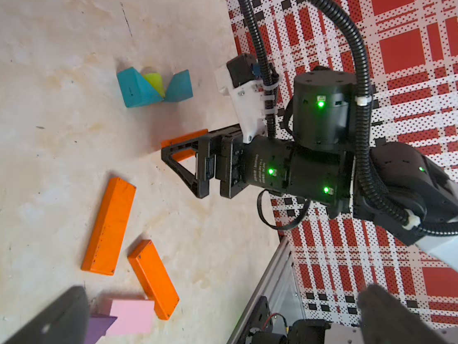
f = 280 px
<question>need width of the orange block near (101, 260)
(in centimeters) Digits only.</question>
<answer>3.1</answer>
